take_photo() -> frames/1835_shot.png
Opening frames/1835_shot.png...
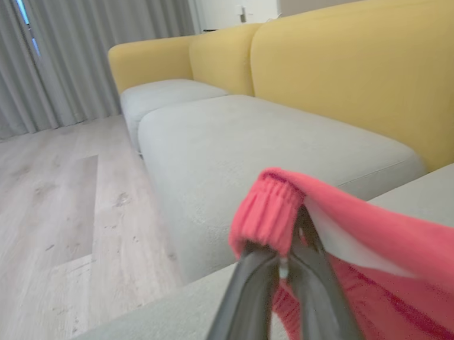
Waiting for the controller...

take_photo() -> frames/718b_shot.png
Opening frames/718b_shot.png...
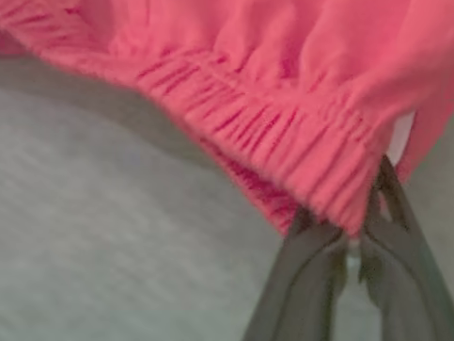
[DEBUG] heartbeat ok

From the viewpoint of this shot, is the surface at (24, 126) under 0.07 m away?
No
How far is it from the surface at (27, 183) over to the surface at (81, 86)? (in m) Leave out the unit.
0.04
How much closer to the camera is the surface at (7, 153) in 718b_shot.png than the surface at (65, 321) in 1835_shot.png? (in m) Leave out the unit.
0.65
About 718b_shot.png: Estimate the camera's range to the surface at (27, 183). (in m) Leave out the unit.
0.16
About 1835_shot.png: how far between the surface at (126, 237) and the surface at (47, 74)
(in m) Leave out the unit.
2.64
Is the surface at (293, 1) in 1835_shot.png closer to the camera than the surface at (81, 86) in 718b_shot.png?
No
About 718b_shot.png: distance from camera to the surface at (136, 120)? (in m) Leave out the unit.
0.17
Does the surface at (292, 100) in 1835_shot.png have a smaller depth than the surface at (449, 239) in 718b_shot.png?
No
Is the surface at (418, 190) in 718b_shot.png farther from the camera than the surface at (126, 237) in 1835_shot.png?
No
